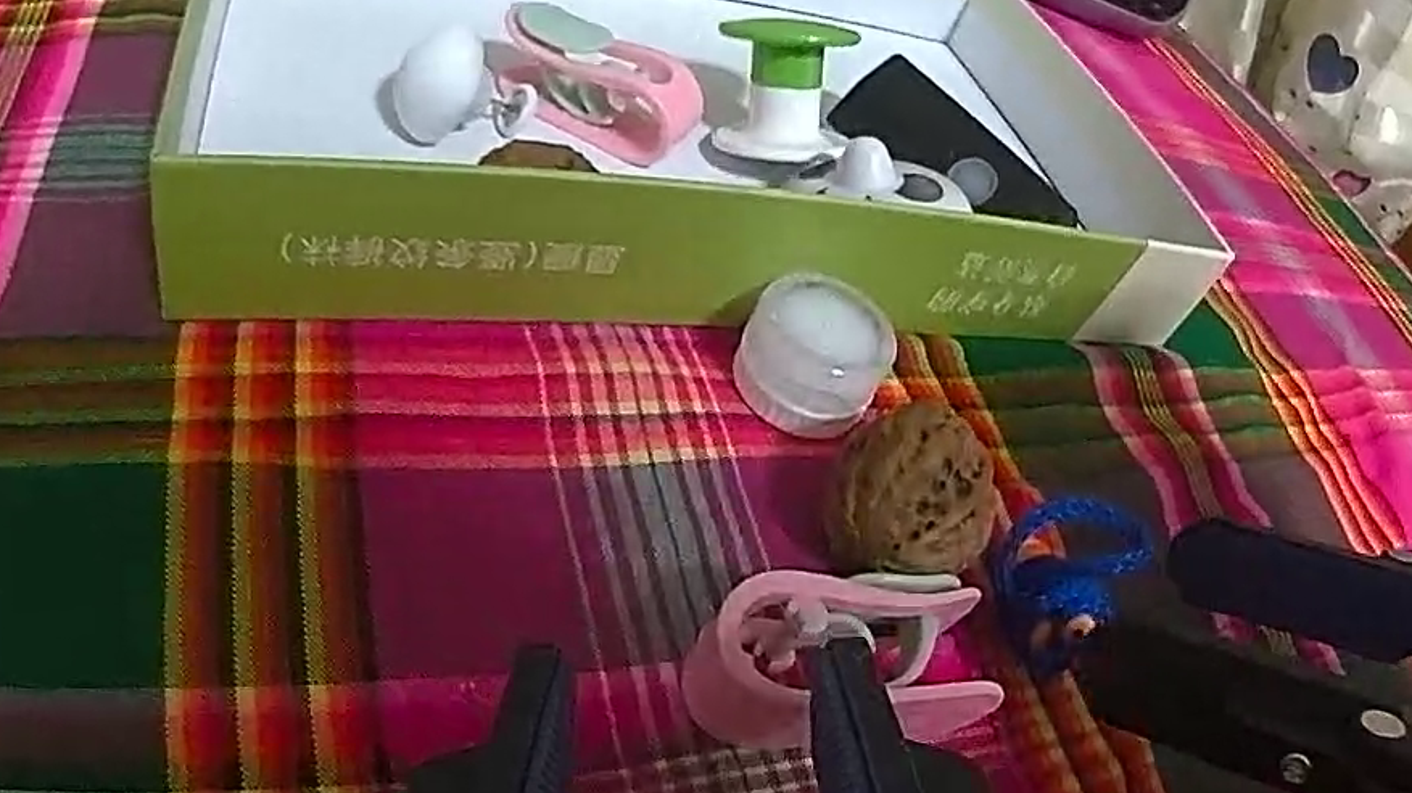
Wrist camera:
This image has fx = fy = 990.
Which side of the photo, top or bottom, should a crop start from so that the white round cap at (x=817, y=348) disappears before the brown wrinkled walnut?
Top.

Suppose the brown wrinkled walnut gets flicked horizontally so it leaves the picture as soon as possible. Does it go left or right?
Right.

